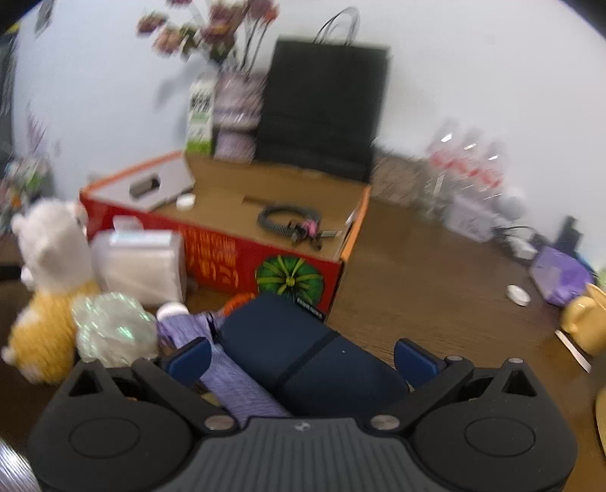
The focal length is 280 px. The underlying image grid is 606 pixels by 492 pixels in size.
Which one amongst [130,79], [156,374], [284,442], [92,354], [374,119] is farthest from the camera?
[130,79]

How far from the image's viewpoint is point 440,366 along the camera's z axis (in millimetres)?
88

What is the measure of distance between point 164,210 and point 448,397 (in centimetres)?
43.9

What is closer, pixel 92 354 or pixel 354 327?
pixel 92 354

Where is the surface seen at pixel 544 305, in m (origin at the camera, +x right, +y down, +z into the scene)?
(0.406, 0.055, 0.344)

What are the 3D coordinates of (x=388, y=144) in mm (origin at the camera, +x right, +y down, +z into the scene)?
(167, -256, 502)

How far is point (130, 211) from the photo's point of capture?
241 mm

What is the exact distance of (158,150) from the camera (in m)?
0.822

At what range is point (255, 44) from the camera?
0.475m

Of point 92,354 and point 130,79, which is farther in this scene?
point 130,79

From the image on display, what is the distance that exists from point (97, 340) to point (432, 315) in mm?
318

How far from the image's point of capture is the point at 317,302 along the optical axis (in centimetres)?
24.3

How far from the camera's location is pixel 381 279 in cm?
33.4

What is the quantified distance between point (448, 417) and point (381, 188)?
565mm

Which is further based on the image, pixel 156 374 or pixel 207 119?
pixel 207 119

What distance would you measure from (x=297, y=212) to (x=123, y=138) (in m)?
0.920

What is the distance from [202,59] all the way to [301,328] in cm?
83.8

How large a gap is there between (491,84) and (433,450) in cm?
72.3

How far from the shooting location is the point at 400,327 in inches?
10.60

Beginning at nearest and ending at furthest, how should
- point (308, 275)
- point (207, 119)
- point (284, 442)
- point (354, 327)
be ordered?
point (284, 442), point (308, 275), point (354, 327), point (207, 119)

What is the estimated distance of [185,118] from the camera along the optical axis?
73.0 cm

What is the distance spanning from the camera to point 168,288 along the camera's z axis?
0.748 feet

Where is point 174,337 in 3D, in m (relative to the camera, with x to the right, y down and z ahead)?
(-0.094, 0.047, 0.186)
